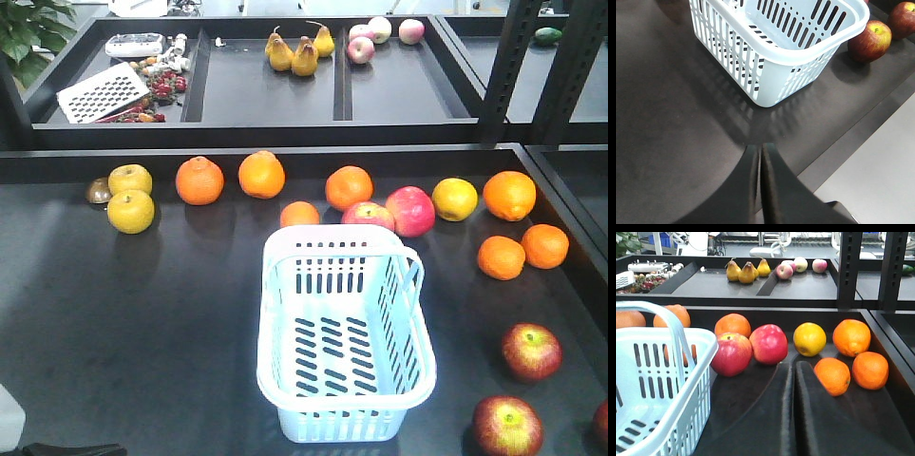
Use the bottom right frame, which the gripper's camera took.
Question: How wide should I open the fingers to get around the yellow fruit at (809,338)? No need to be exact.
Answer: about 8cm

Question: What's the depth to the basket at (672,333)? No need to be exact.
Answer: about 32cm

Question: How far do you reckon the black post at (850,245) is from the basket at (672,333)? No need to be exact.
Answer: about 59cm

